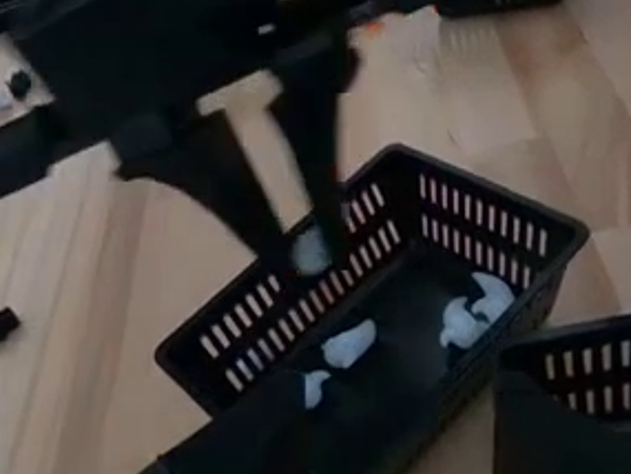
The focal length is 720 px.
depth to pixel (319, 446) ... 12.0in
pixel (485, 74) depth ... 17.9in
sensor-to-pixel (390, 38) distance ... 20.2in
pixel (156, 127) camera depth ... 9.0in
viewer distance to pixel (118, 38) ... 7.9in
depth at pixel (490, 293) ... 13.0in
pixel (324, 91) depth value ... 9.2in
